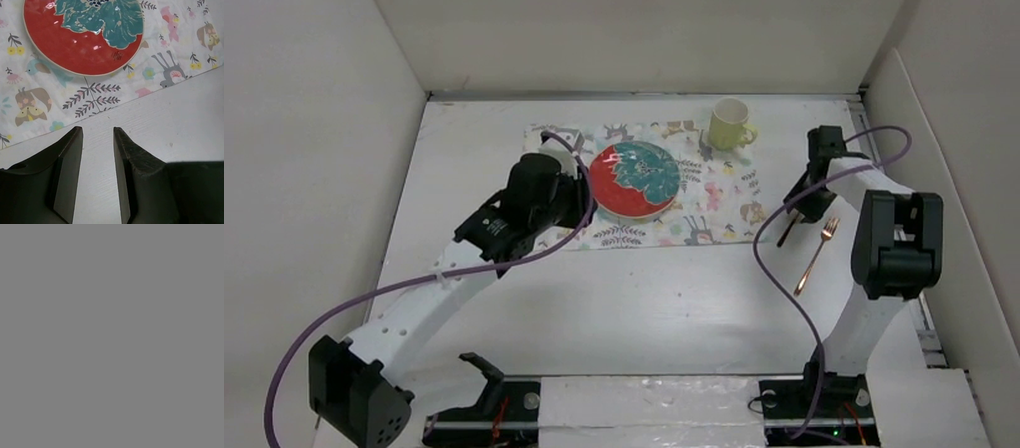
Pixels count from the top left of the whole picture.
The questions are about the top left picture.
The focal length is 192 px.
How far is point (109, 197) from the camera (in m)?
0.342
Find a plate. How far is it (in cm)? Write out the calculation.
Position in the image: (84, 38)
Endpoints: (28, 32), (143, 32)
Size in pixels = 143 - 28 = 115 px
Physical size ≈ 20.4 cm
Distance from the camera = focal length · physical size / size in pixels = 192 · 20.4 / 115 = 34.1 cm
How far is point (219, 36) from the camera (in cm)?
43.4
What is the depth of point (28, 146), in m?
0.316
